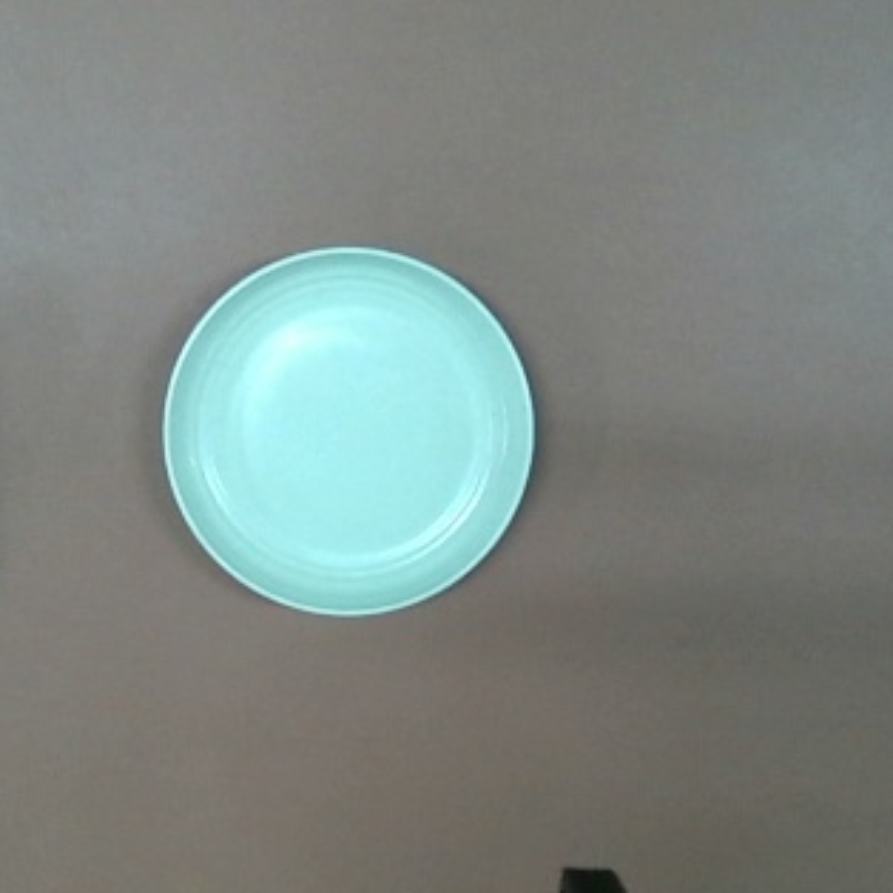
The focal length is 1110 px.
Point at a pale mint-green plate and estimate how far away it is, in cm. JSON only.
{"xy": [348, 425], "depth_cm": 60.6}
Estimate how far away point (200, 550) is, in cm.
63.1
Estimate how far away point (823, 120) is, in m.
0.575
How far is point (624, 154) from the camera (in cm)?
58.2
